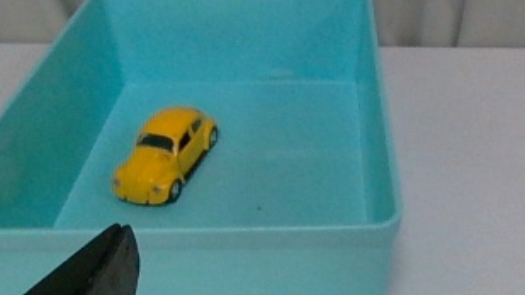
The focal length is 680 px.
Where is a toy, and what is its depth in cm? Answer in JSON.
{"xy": [179, 136], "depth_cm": 48.5}
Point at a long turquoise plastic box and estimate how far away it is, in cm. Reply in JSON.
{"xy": [293, 102], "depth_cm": 60.9}
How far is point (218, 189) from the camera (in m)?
0.504
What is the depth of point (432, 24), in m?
0.658
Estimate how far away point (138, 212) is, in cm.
48.2
